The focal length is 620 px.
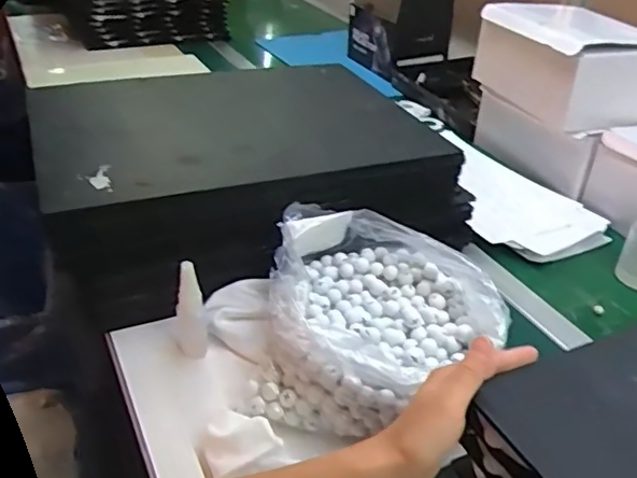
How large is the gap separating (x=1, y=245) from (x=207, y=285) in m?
0.870

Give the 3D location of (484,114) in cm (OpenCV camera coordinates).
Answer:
(30.0, -22.4, 112.3)

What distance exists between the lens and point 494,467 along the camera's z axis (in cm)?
44.1

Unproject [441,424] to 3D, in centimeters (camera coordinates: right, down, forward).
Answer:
(7.8, 11.8, 39.4)

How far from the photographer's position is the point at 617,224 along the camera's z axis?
0.900m

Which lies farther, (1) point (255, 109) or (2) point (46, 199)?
(1) point (255, 109)

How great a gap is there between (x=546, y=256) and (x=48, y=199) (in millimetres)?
614

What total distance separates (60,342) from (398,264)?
610 mm

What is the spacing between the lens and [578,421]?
16.64 inches

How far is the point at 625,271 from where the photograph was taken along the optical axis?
0.798m

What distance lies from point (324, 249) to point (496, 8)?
0.641 m

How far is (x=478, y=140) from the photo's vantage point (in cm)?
115.7

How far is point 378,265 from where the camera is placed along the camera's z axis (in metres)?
0.675

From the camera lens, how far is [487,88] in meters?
1.085

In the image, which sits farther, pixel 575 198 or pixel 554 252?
pixel 575 198

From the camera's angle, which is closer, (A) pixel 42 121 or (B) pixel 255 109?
(A) pixel 42 121

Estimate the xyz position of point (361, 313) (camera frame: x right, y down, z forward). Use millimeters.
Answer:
(42, 74, 616)

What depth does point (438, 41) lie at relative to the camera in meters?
1.426

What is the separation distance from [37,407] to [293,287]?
512mm

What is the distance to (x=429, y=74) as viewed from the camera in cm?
144.1

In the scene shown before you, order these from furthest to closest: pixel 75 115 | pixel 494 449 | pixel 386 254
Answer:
pixel 75 115 > pixel 386 254 > pixel 494 449

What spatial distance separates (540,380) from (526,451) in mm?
68

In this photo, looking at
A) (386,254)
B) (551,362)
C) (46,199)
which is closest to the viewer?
(551,362)
